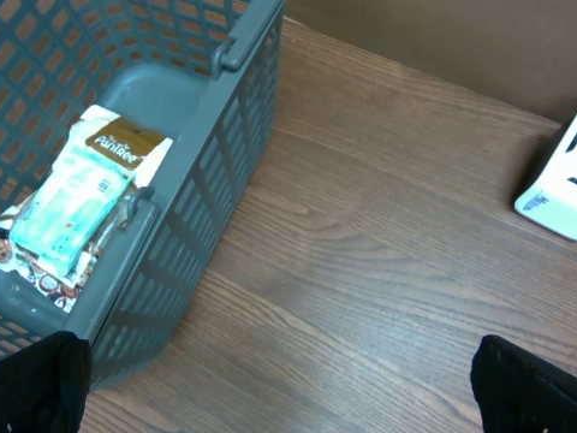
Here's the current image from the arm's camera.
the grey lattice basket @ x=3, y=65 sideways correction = Left 26.4 cm.
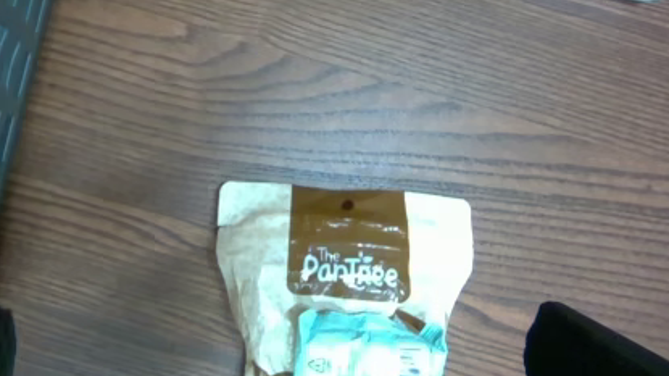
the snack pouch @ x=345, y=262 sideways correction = Right 4.9 cm.
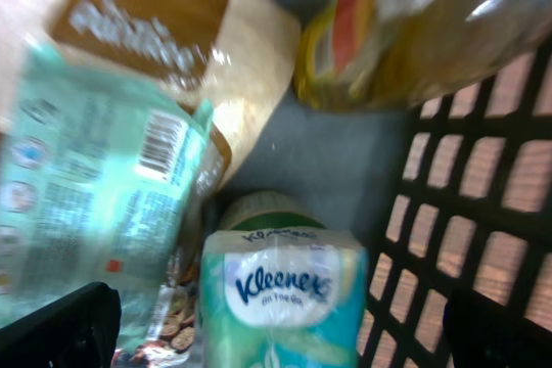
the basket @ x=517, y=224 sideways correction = Right 9.0 cm.
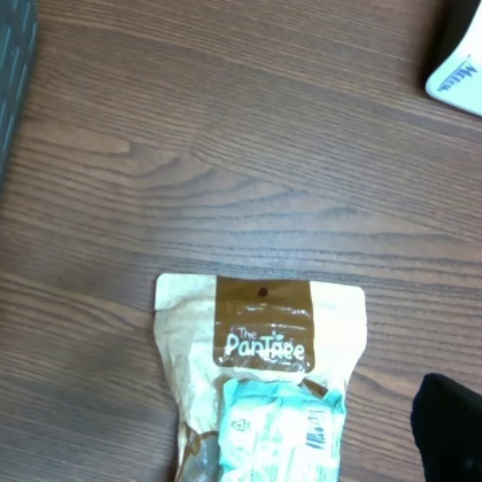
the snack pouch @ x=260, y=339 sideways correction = Right 4.7 cm.
